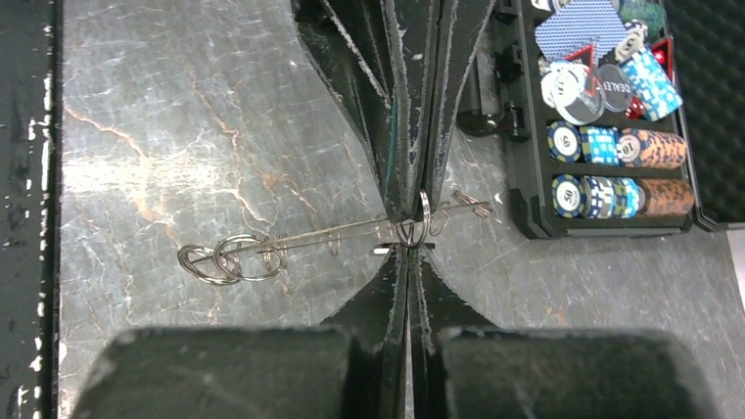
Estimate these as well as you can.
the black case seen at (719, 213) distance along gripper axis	195 millimeters
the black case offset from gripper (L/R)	331 millimeters right
